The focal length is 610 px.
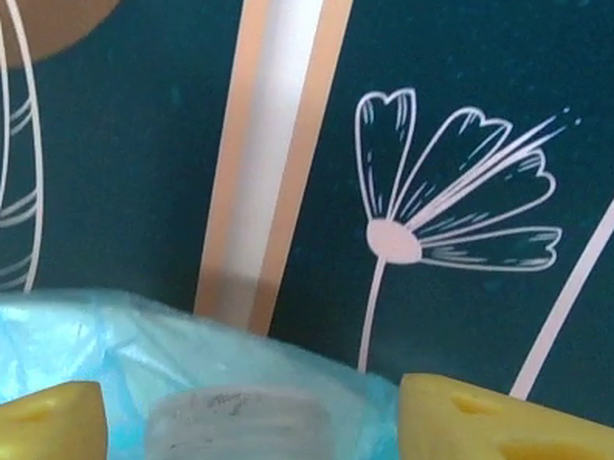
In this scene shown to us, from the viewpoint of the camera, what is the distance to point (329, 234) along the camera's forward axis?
300 mm

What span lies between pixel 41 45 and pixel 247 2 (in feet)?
0.329

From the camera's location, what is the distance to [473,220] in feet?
0.936

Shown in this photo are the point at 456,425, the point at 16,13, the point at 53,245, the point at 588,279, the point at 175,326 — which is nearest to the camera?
the point at 456,425

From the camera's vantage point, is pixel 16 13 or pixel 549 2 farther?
pixel 16 13

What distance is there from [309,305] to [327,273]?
0.079ft

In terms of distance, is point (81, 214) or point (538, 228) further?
point (81, 214)

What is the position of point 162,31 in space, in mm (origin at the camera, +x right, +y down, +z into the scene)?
(-62, -85, 253)

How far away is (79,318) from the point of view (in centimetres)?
18.4

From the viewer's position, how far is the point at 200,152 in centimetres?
28.4

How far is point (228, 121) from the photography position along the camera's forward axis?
0.895ft

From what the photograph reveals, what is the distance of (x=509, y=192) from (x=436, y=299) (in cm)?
6.7

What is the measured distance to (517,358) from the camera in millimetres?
326

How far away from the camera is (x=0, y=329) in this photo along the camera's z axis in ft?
0.583

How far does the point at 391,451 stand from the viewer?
0.180m

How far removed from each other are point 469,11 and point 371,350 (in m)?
0.182

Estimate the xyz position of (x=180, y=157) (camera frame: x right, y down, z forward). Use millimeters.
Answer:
(-60, -35, 287)

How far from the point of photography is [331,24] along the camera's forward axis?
24.3 cm

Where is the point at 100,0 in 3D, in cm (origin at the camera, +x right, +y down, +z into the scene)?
(-8.9, -9.9, 24.9)

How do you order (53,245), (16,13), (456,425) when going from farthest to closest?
(53,245) > (16,13) > (456,425)

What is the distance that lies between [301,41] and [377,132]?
0.169 feet

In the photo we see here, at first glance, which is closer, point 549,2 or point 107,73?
point 549,2

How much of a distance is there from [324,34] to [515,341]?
18.0cm
